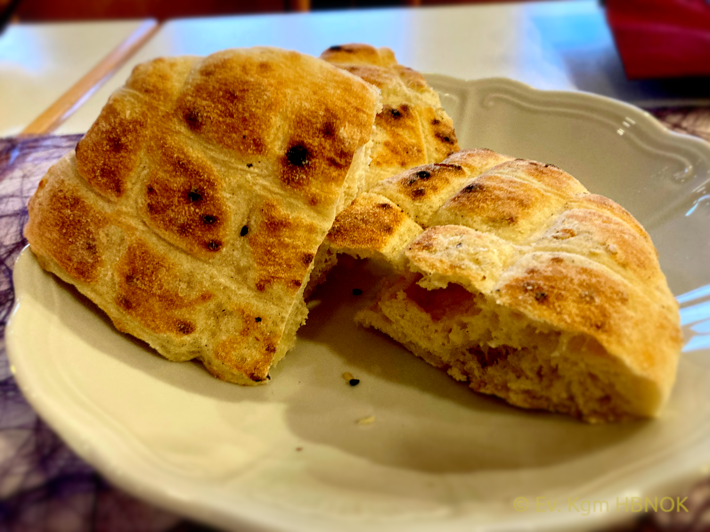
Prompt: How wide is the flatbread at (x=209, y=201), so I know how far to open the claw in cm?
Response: I'd say 11.5 cm.

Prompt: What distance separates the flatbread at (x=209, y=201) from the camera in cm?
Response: Depth: 22.7 cm.

